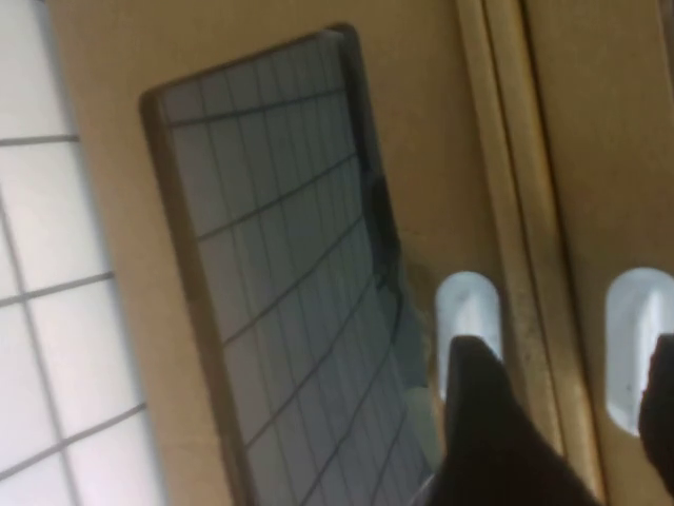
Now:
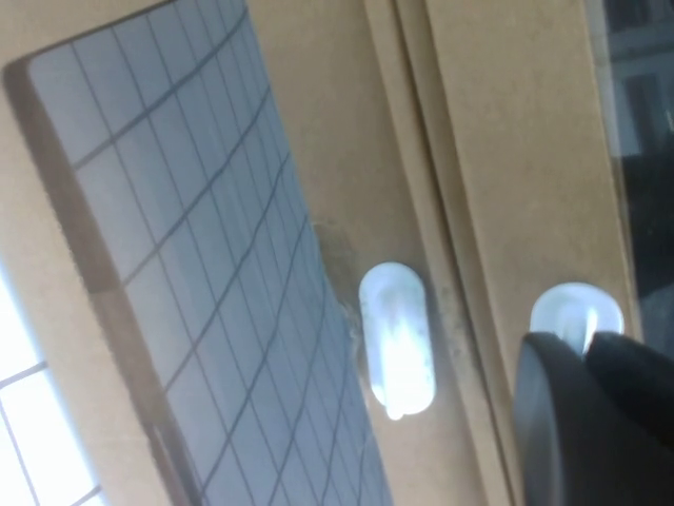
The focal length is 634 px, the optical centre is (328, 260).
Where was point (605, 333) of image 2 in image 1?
moved
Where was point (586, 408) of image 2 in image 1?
on the gripper
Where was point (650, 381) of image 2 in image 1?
on the gripper
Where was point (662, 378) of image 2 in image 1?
on the gripper
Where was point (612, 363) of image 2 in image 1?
on the gripper
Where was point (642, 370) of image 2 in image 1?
on the gripper
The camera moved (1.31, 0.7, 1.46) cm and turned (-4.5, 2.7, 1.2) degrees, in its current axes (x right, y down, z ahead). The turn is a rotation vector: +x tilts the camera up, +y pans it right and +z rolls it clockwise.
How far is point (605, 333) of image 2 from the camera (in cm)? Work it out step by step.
In image 1: it moved, so can't triangulate
Depth ~ 11.4 cm
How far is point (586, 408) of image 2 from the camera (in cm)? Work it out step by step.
In image 1: it moves with the camera, so can't triangulate
Depth ~ 8.3 cm
